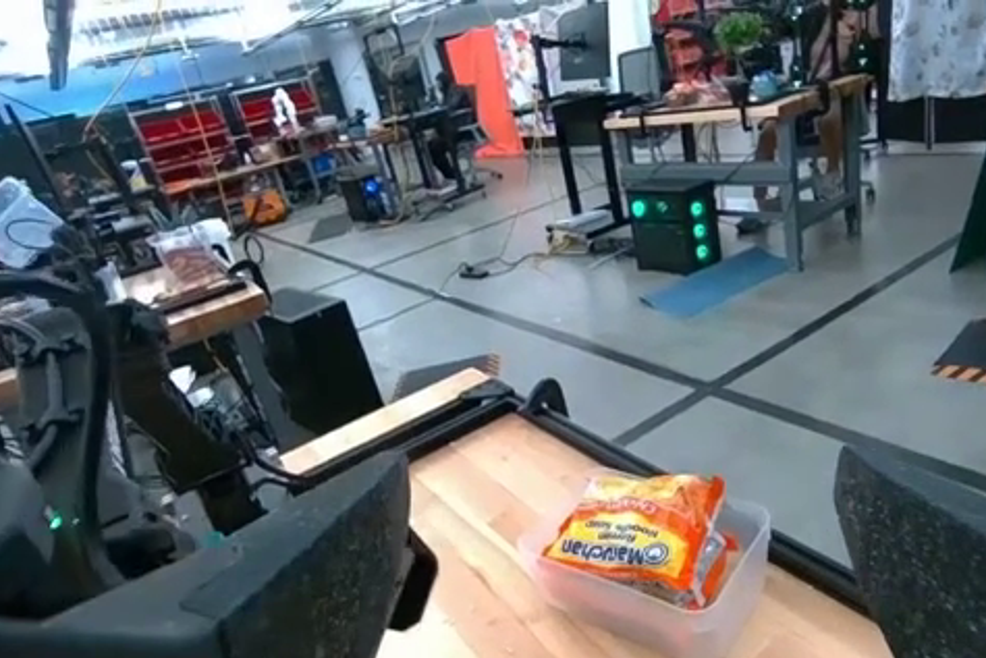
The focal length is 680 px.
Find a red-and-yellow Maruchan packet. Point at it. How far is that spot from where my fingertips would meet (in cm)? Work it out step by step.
Where the fingertips would meet: pixel (621, 485), depth ~ 10.9 cm
Red-and-yellow Maruchan packet: pixel (636, 530), depth ~ 53.0 cm
Ahead = object depth - fingertip depth = 53.0 - 10.9 = 42.1 cm
Right of the fingertips ~ 5.3 cm
Down from the fingertips ~ 10.7 cm
Straight-line distance = sqrt(ahead**2 + right**2 + down**2) = sqrt(42.1**2 + 5.3**2 + 10.7**2) = 43.8 cm
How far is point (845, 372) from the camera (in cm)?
257.3
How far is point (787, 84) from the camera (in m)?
3.54
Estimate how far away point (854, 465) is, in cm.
10.0
